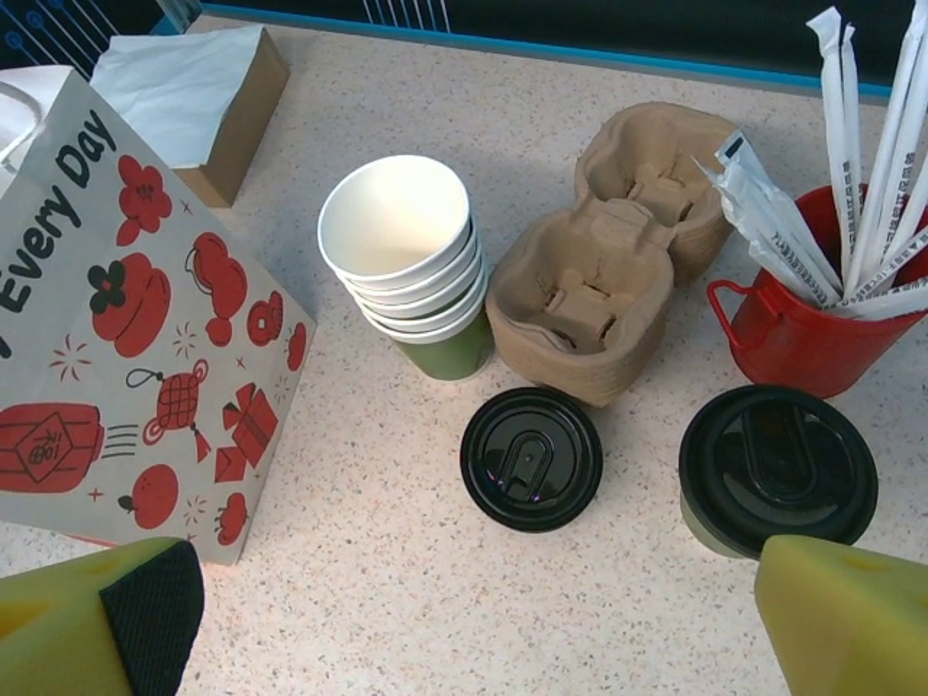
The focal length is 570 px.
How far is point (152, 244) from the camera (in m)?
0.331
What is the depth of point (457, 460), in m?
0.427
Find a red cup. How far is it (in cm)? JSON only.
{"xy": [790, 344], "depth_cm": 34.1}
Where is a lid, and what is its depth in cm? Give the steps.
Pixel: (529, 448)
Edges: (532, 387), (532, 531)
Size in the image = 531 - 387 = 144 px
Physical size ~ 9.0 cm
Distance = focal length * physical size / size in the image = 570 * 9.0 / 144 = 35.6 cm
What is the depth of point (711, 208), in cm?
36.0
